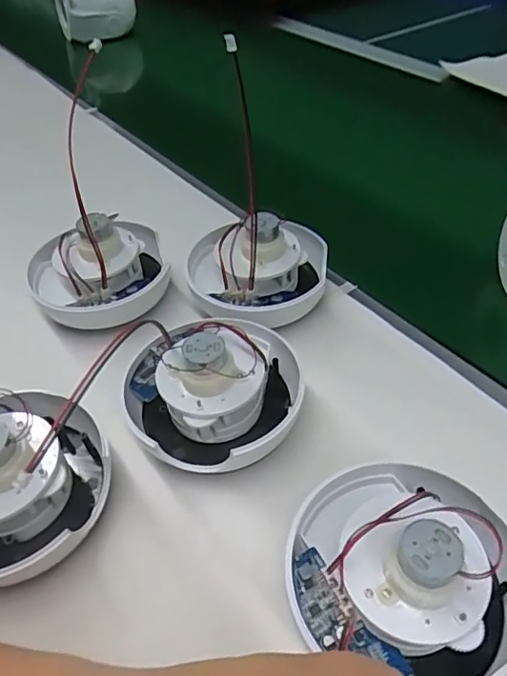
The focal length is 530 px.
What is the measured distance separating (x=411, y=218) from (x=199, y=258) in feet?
2.176

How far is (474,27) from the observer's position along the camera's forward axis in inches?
36.12

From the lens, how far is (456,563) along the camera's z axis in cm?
20.9

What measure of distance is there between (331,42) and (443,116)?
200 millimetres

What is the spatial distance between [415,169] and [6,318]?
1087 mm

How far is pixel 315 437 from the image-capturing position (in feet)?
1.089

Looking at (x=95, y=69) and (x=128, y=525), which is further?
(x=95, y=69)

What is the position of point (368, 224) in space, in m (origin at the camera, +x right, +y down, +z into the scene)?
(0.222, -0.220, 1.035)

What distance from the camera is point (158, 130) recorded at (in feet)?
4.069

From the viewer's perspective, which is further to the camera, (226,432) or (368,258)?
(368,258)

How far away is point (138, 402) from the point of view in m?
0.339

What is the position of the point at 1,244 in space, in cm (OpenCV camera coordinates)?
(-56.8, -21.1, 120.4)

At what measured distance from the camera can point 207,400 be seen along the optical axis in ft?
0.980

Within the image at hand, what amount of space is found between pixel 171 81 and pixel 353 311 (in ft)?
2.655

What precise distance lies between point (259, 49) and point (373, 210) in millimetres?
359

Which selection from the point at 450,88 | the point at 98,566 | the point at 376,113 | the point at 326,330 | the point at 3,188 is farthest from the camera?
the point at 3,188

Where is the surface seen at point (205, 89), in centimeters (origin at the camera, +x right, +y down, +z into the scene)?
(-9.9, -51.0, 109.4)

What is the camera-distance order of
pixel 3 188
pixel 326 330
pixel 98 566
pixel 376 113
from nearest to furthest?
pixel 98 566 → pixel 326 330 → pixel 376 113 → pixel 3 188

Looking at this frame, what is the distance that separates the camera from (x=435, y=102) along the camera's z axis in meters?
0.783

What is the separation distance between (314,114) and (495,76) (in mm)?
271

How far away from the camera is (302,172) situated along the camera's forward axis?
1.011 meters

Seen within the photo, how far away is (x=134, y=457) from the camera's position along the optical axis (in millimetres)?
348

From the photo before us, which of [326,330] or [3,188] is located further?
[3,188]
